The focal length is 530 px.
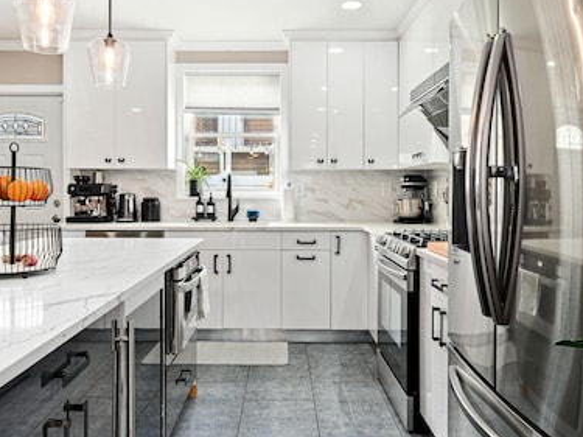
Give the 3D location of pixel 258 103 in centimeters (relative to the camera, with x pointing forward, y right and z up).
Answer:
(474, -30, 104)

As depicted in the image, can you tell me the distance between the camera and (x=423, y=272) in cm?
251

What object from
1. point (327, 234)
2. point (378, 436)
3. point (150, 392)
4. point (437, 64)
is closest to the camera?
point (150, 392)

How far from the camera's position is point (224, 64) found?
468cm

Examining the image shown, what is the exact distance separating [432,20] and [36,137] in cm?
350

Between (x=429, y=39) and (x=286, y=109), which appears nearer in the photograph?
(x=429, y=39)

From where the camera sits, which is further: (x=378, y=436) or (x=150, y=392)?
(x=378, y=436)

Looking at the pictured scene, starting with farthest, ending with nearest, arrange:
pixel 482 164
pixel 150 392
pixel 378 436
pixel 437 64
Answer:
pixel 437 64
pixel 378 436
pixel 150 392
pixel 482 164

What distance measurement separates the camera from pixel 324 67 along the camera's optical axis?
4379 millimetres

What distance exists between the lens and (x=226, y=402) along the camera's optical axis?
289cm

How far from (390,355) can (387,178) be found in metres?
2.12

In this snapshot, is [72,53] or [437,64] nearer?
[437,64]

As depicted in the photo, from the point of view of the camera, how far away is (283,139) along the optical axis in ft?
15.3

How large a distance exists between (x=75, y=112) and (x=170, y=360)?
2.95m

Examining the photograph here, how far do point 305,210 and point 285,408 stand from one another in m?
2.21

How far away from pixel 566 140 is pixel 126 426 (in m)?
1.38

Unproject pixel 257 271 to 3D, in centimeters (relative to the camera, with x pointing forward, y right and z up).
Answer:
(410, -27, -41)

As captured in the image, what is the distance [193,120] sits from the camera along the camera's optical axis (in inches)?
188

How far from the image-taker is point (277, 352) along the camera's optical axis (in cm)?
387

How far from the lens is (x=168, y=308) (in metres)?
2.10

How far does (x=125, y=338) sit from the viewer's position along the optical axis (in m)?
1.49

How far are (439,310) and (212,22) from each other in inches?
119

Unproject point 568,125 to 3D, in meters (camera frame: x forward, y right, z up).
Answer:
(1.05, 0.54, 0.18)
